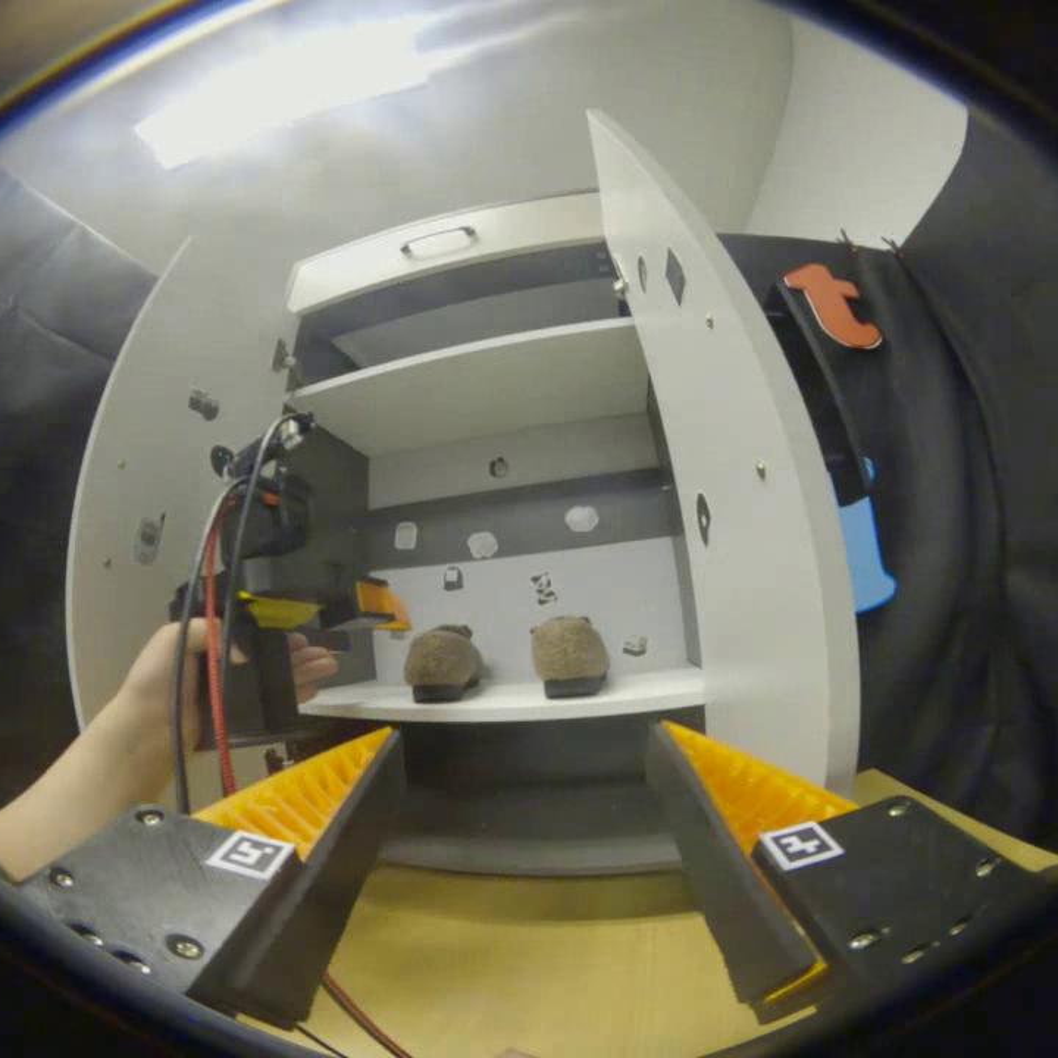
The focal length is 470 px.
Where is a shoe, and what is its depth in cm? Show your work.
Pixel: (566, 641)
Endpoints: (534, 660), (606, 653)
Size in the image = √((606 - 534)² + (660 - 653)²) = 72 px
Real size ≈ 7.1 cm
Depth = focal length · real size / size in the image = 470 · 7.1 / 72 = 46.3 cm
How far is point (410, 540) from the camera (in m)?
0.780
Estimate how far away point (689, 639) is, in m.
0.605
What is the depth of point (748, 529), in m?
0.234
